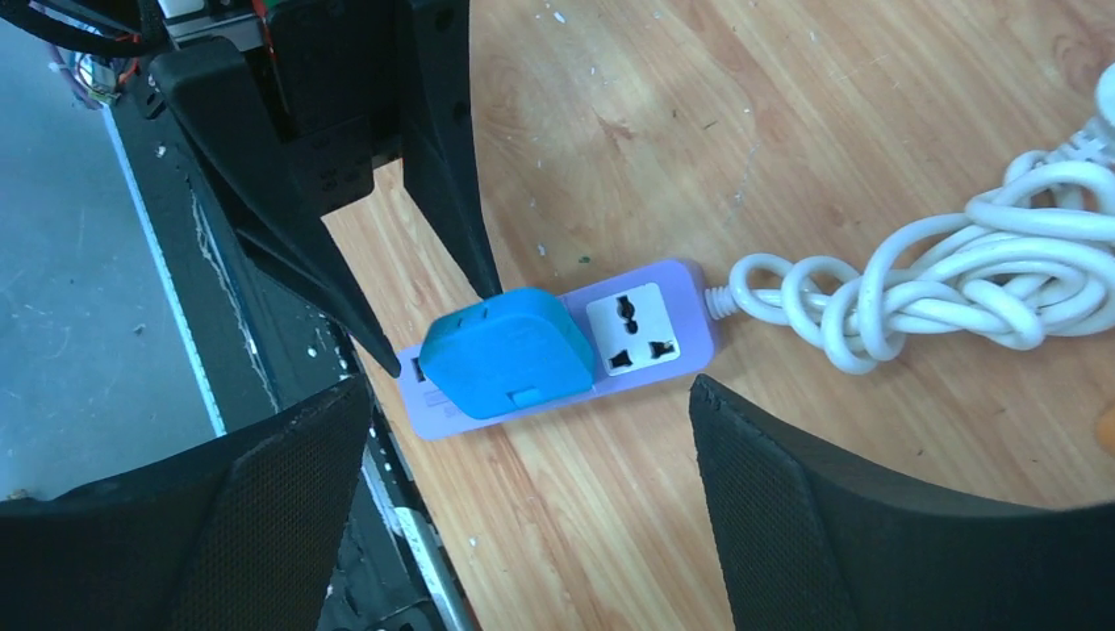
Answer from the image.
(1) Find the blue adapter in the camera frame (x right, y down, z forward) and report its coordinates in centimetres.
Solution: (-1.9, 1.9, 23.1)
